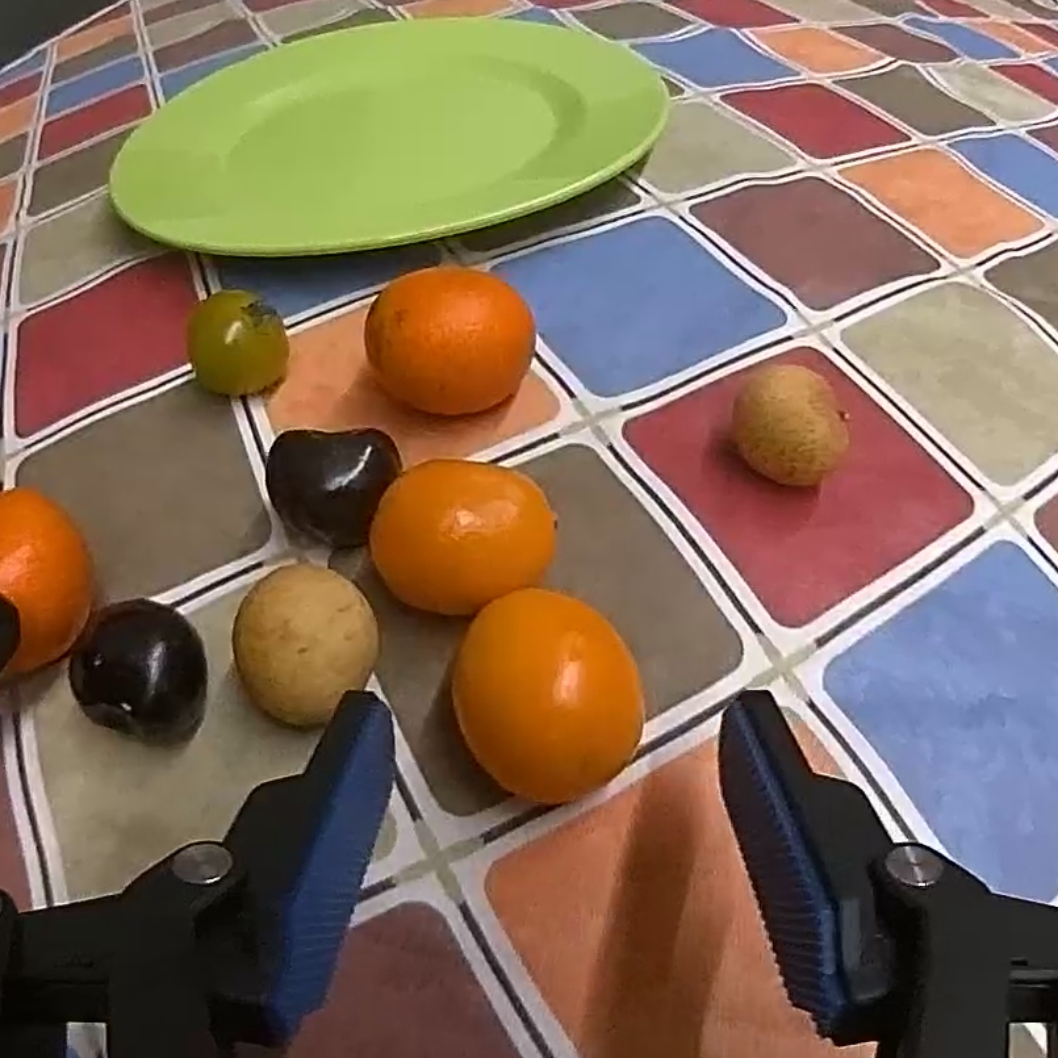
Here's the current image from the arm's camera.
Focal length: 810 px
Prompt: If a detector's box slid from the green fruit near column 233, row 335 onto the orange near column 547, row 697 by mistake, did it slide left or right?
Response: right

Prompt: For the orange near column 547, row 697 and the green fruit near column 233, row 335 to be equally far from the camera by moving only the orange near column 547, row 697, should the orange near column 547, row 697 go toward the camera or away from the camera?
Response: away from the camera

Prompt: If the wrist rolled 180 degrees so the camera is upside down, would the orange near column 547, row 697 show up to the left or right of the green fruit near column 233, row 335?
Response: left

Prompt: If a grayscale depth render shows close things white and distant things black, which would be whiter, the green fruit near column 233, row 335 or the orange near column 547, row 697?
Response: the orange

